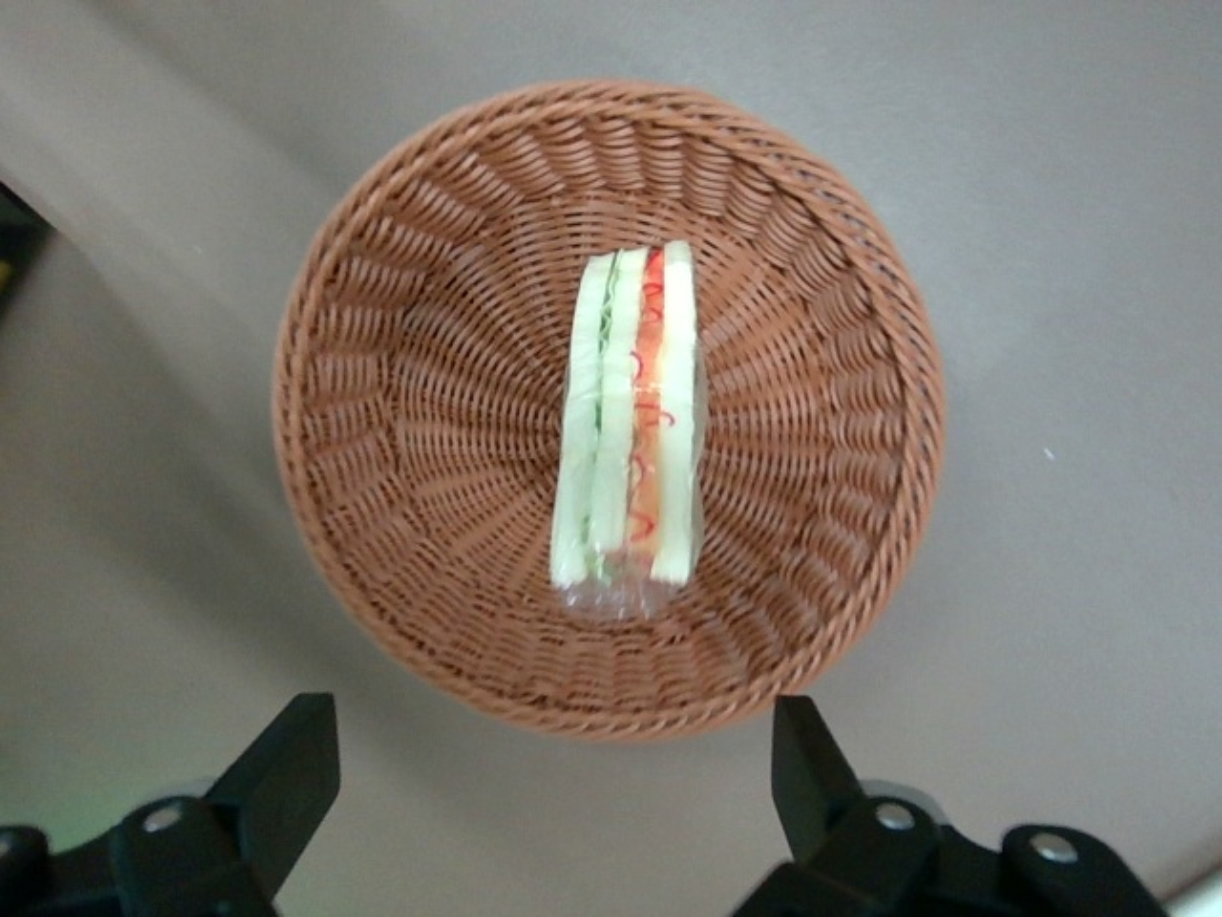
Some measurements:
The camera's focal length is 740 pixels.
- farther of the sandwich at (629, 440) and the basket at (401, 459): The basket.
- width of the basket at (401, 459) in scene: 29 cm.
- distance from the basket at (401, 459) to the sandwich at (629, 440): 16 cm.
